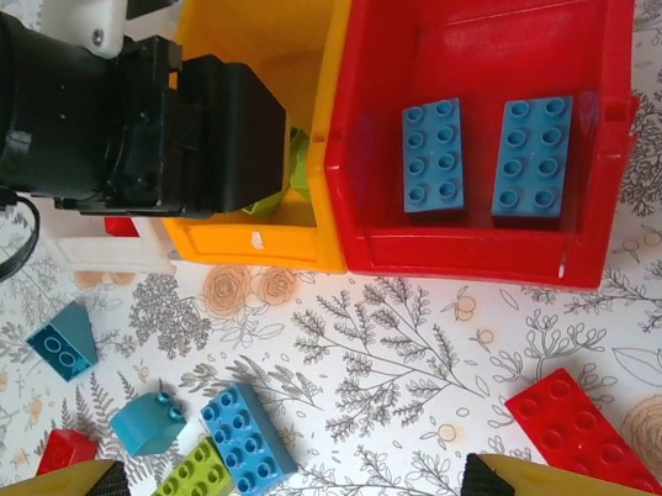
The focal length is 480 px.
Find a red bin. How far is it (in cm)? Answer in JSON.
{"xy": [471, 259], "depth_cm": 23.0}
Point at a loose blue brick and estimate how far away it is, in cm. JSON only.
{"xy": [247, 441], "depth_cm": 28.3}
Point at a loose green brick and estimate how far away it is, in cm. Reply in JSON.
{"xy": [187, 487], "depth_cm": 29.9}
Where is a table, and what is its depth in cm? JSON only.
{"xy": [409, 346], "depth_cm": 27.3}
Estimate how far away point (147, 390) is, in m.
0.357
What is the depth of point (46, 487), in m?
0.077
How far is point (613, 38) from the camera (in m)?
0.183
